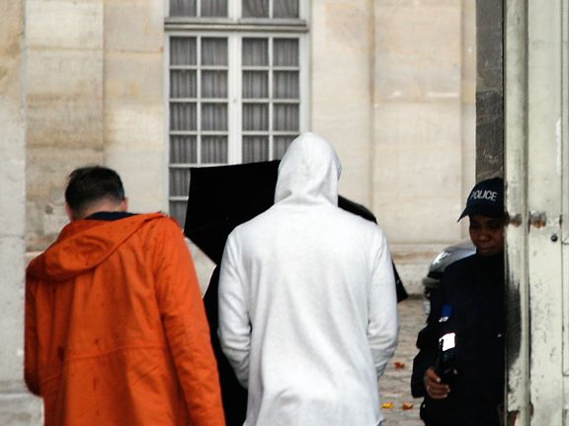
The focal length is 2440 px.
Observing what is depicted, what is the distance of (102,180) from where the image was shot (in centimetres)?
884

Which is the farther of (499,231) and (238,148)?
(238,148)

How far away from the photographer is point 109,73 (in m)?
26.7

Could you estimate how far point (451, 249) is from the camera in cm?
2107

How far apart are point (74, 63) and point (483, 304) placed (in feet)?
58.5

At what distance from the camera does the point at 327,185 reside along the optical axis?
8549 millimetres

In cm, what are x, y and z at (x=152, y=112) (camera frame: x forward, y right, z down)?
(2689, -146, -111)

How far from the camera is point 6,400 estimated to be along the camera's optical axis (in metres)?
7.95

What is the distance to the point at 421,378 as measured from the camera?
29.8 feet

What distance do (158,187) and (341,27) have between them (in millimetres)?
2864

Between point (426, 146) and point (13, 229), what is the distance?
19764mm

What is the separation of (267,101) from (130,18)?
231cm

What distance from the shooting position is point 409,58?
27.6m

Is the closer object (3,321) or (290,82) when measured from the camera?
(3,321)

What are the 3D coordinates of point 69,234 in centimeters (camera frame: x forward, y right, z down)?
(865, -76, 8)

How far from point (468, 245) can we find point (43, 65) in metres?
6.91

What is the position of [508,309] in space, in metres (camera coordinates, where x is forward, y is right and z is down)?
(8.96, 0.82, 0.35)

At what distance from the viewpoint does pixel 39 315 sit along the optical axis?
868 centimetres

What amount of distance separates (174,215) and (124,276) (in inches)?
788

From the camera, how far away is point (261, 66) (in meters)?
28.4

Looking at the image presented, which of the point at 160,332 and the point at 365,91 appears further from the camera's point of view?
the point at 365,91
